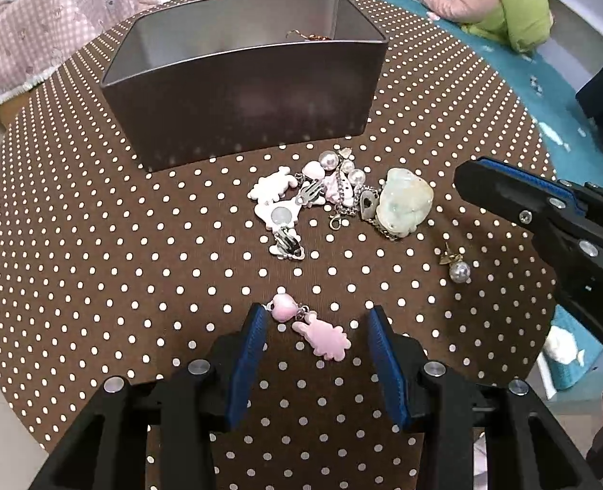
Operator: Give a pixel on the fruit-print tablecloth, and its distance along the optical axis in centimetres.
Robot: can't see any fruit-print tablecloth
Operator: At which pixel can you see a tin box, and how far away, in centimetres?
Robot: <240, 89>, 12.7 cm
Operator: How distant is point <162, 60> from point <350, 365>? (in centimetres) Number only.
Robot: 23.8
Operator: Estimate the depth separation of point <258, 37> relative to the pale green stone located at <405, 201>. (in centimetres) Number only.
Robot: 4.2
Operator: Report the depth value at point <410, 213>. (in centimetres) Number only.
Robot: 13.7
